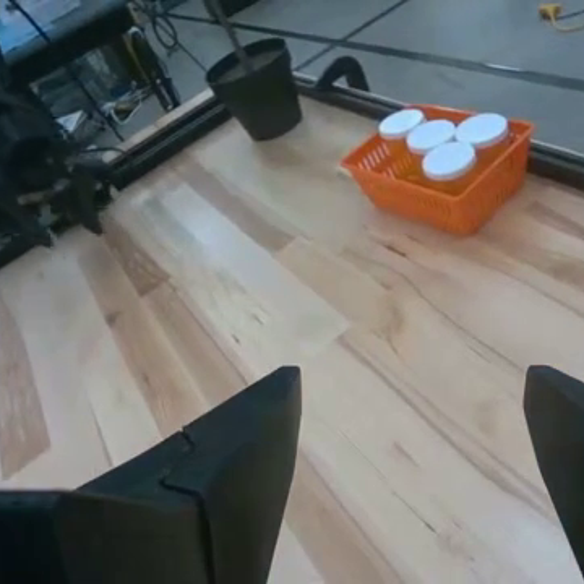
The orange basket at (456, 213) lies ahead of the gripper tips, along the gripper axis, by 34 cm.
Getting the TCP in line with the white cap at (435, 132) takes 5 cm to the right and 3 cm up.
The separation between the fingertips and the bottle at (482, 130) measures 39 cm.
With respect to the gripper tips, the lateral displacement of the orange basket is 7 cm to the right.
